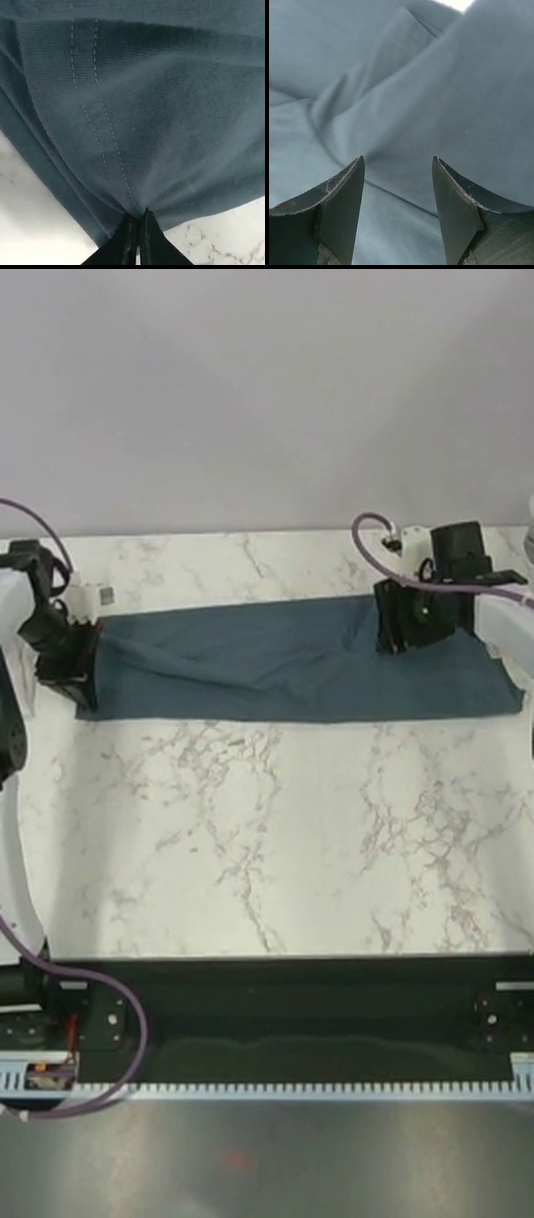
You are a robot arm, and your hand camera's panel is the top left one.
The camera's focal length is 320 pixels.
Input: Left or right of the claw is the blue shirt at column 201, row 103?
Output: Right
Input: 1 cm forward along the gripper axis — would that still leave it short of the blue shirt at column 201, row 103? Write 1 for yes and 0 for no.
Output: 1
